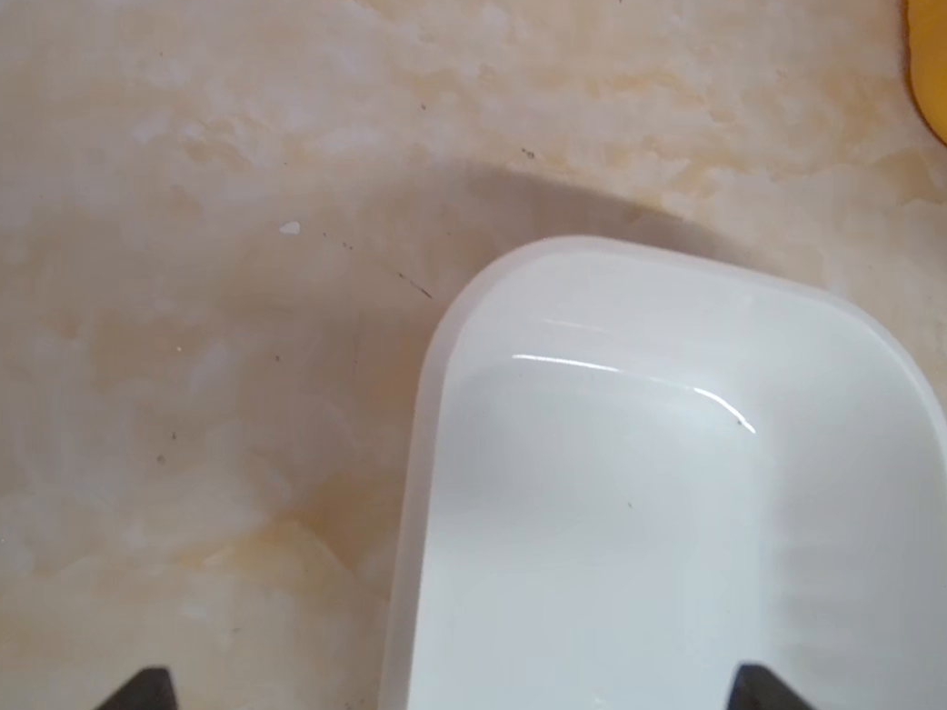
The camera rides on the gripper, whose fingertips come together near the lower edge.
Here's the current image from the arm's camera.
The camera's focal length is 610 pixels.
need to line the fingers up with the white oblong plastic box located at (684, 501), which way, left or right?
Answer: Right
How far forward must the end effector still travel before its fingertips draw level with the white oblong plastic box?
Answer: Approx. 4.6 inches
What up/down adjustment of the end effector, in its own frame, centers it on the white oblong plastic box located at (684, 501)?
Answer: 2.4 inches down
